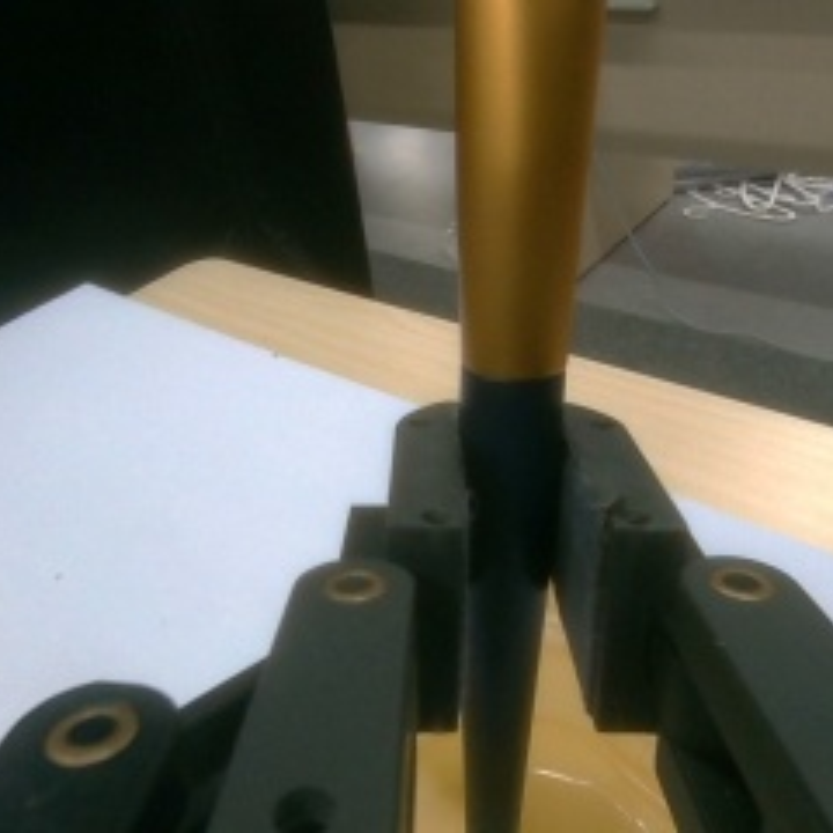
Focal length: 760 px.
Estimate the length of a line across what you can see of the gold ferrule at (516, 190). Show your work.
Actual size ≈ 1.2 cm
Opposite edges: (459, 190), (584, 190)
Apparent size = 584 - 459 = 125 px
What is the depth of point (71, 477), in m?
0.354
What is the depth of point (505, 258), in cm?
7.5
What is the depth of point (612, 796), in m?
0.200
